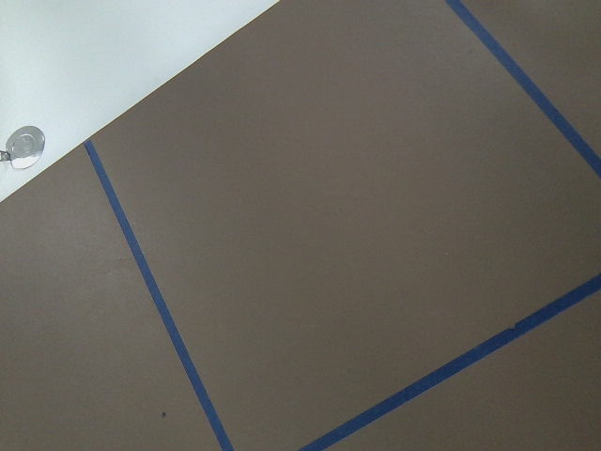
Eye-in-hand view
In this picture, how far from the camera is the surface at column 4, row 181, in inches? The range from the camera to the surface at column 4, row 181 is 20.3 in.
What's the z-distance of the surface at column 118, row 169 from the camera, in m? The surface at column 118, row 169 has a depth from the camera of 0.477 m.
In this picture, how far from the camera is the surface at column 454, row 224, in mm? The surface at column 454, row 224 lies at roughly 382 mm from the camera.
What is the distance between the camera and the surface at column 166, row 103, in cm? In this image, the depth of the surface at column 166, row 103 is roughly 47.7 cm.
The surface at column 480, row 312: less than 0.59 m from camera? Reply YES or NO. YES
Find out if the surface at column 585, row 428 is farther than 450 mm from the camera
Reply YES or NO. NO
